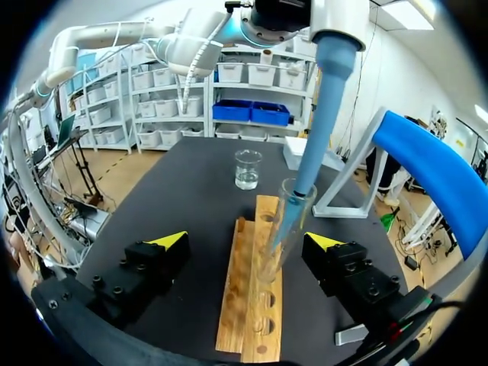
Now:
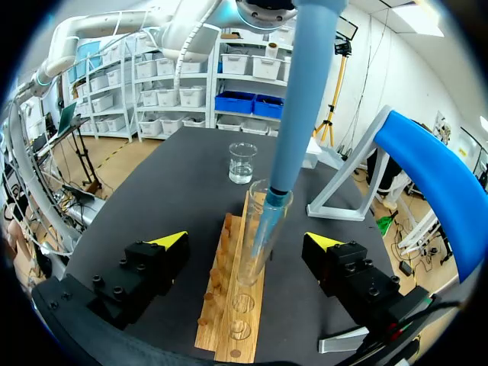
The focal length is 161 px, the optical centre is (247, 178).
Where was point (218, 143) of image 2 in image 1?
[222, 151]
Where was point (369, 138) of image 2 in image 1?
[367, 139]
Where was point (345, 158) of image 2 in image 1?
[344, 160]
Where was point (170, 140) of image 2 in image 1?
[174, 150]
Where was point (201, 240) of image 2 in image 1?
[214, 245]
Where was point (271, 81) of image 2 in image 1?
[266, 87]
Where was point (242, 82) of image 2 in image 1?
[239, 90]
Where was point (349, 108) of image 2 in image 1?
[345, 110]
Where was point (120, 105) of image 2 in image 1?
[118, 117]
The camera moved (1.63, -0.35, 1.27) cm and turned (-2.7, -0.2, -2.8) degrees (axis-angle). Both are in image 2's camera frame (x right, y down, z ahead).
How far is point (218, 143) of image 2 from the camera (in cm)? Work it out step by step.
Same point in image 1: (222, 151)
Lens distortion: small
With the camera's turn undone = (222, 151) rotated by (2.7, 0.2, 2.8) degrees = (224, 142)
Disparity in x = 224 - 218 = 6 px, too small to triangulate
Estimated depth: about 55.4 cm
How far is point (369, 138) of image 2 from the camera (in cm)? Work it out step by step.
Same point in image 1: (367, 139)
Lens distortion: too large to triangulate
Estimated depth: about 20.7 cm
